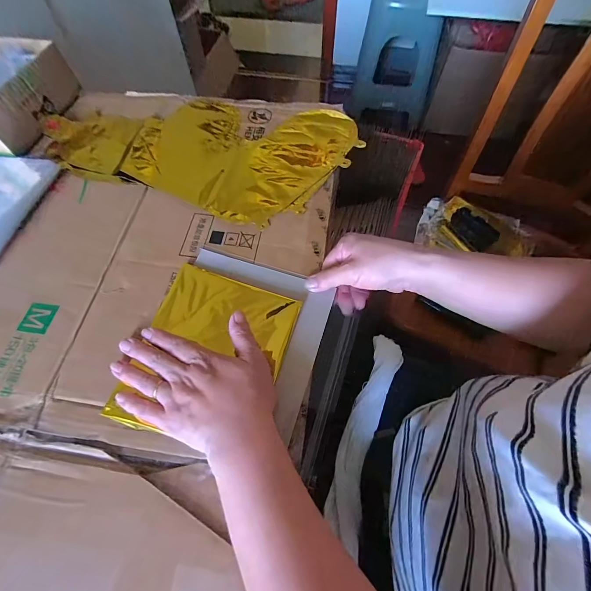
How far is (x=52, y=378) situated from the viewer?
1.005ft

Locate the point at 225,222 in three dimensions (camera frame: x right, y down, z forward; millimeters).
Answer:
(-86, -90, 386)

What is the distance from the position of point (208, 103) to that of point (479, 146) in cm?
63.2

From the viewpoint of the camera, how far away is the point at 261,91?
1804 mm

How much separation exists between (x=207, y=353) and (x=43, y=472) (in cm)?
16.9

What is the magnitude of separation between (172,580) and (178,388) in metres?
0.136

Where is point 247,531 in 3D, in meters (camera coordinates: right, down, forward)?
(-0.031, 0.150, 0.199)

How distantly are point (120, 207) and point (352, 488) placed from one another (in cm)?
53.0

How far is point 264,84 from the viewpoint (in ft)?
5.839

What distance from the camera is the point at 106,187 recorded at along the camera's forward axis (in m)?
0.422

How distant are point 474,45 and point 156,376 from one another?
5.760 ft

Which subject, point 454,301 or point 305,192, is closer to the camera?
point 454,301

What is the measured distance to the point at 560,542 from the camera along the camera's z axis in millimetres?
160

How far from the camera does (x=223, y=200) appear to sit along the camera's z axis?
0.398m

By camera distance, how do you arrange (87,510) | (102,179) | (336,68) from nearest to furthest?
(87,510), (102,179), (336,68)

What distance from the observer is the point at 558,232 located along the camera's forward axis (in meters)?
0.787

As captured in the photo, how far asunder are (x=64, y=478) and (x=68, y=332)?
139 mm

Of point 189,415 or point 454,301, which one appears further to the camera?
point 454,301

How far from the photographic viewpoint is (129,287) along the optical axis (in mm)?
350

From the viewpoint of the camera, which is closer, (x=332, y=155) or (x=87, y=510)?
(x=87, y=510)

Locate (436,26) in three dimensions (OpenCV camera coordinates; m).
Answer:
(0.557, -1.065, 1.240)

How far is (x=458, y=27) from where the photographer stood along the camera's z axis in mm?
1227

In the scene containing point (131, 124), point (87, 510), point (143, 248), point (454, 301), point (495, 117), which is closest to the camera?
point (87, 510)
